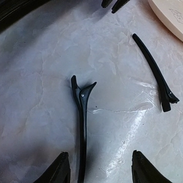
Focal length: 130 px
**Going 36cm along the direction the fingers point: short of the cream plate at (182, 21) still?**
No

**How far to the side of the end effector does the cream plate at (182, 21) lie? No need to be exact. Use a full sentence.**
The side-to-side move that centers the gripper on the cream plate at (182, 21) is 19cm right.

